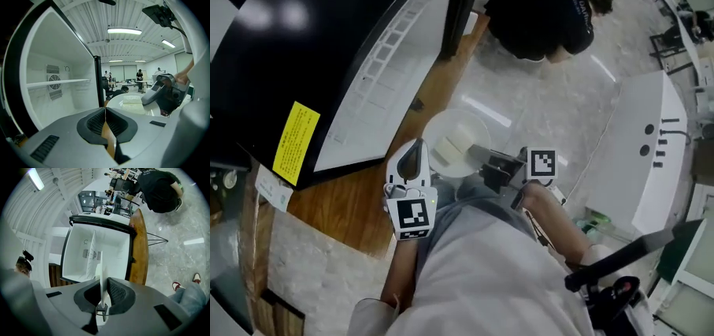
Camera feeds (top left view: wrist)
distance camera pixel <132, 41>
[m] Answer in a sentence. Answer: I'd say 2.05m.
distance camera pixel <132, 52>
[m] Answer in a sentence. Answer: I'd say 3.44m.
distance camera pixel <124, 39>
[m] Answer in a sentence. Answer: I'd say 2.07m.
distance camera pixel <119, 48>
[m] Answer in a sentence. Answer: I'd say 2.95m.
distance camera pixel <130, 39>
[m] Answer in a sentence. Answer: I'd say 2.02m.
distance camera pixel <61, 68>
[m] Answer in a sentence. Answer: I'd say 0.27m.
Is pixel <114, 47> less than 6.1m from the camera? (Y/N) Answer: Y
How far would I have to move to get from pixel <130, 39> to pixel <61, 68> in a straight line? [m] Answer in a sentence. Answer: I get 3.36m.
